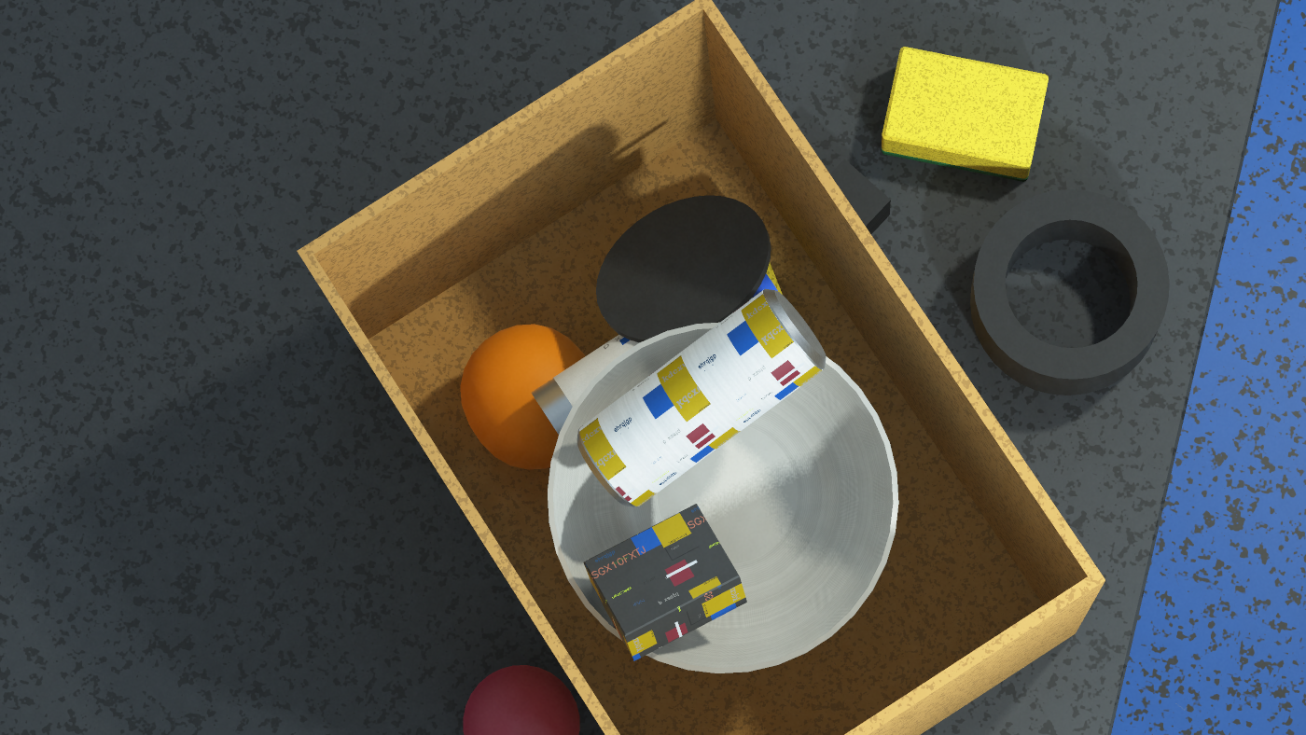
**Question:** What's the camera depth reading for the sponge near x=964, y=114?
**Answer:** 2.00 m

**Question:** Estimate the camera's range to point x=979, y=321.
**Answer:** 1.97 m

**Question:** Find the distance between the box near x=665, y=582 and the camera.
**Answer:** 1.82 m

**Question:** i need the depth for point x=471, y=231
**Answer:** 1.95 m

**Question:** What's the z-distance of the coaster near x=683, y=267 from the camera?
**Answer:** 1.91 m

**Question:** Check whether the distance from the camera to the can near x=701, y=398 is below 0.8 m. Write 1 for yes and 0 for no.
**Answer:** 0

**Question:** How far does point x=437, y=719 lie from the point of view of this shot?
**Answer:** 1.98 m

